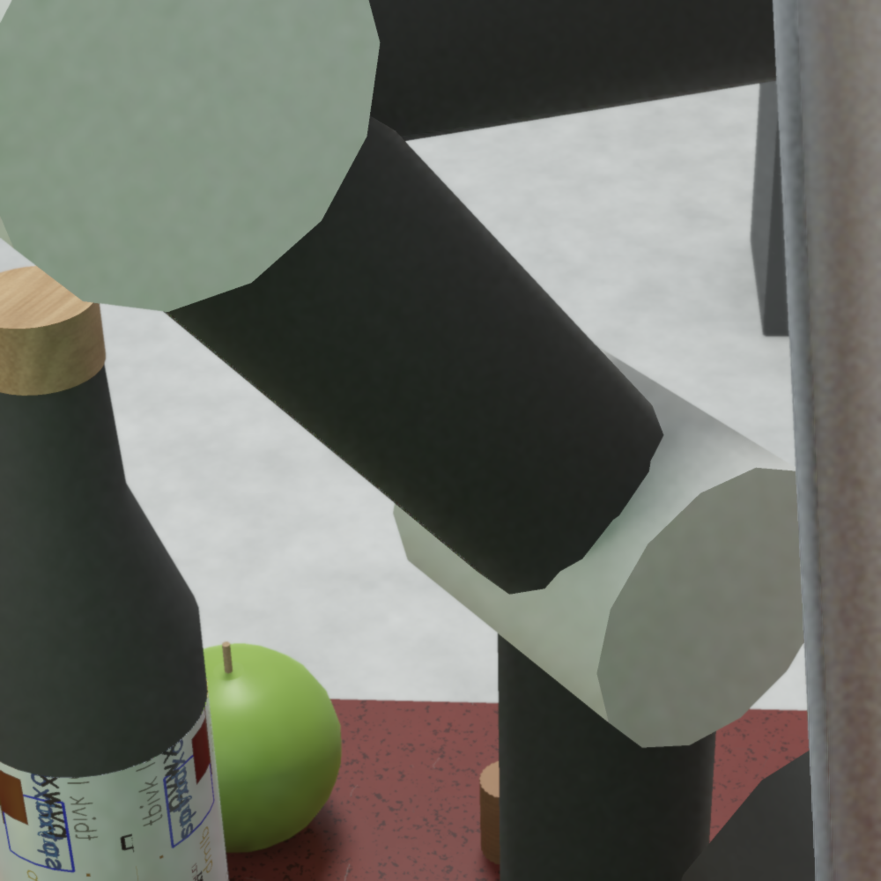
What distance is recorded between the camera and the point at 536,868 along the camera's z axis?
487mm

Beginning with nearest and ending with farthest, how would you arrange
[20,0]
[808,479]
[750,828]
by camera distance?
[808,479], [20,0], [750,828]

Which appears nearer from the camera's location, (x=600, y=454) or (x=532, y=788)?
(x=600, y=454)

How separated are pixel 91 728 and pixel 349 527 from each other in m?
1.44

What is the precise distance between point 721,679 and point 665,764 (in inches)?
1.22

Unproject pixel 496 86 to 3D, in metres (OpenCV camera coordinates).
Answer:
(0.010, -0.064, 0.376)

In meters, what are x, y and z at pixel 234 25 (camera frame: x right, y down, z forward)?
(-0.030, -0.060, 0.301)

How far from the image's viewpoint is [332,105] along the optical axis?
31.7 cm

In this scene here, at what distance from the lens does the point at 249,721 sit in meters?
0.61

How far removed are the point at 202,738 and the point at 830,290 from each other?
0.33 m

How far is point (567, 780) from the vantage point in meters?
0.47

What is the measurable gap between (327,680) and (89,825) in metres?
1.24

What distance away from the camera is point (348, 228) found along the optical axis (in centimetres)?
34.4

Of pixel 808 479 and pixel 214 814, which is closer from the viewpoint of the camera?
pixel 808 479

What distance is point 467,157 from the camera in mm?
2630

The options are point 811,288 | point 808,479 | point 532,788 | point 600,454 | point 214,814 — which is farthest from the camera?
point 214,814

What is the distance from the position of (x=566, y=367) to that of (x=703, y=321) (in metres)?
1.88

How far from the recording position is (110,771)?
19.81 inches

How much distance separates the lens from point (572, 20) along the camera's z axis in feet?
1.25

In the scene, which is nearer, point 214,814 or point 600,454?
point 600,454

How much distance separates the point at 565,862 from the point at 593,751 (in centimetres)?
3.5

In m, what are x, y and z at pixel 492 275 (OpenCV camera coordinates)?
(0.010, -0.030, 0.378)

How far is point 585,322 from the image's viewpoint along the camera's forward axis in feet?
7.41
